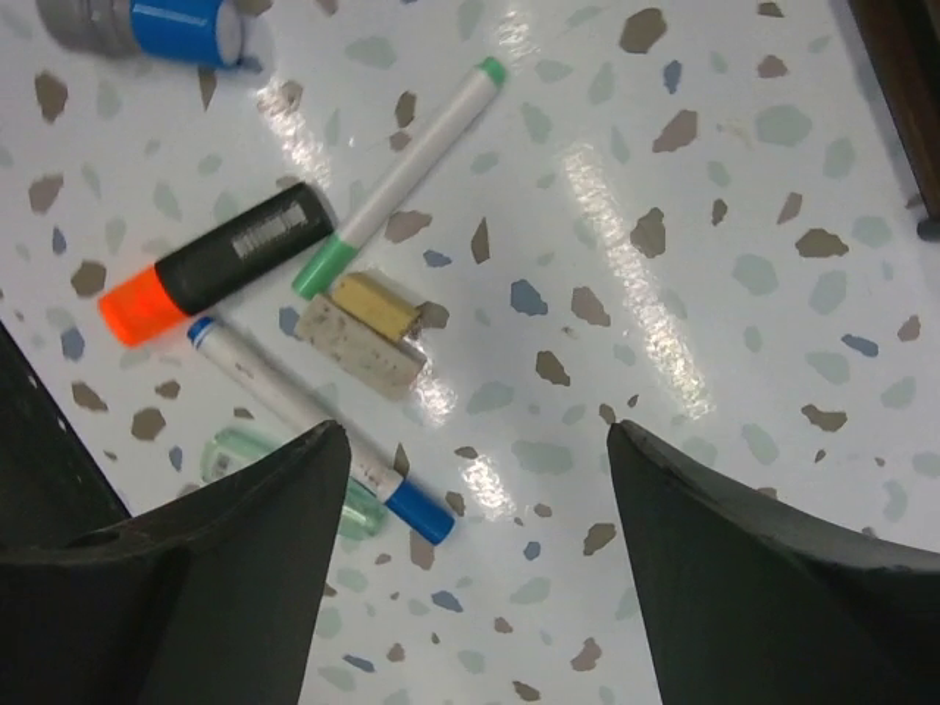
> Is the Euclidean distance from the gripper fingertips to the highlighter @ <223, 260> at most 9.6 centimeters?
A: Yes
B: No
B: No
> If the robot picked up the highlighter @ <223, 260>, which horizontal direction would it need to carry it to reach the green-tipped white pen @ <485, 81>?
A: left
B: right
B: right
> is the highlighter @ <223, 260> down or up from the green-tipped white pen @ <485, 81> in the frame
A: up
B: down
B: down
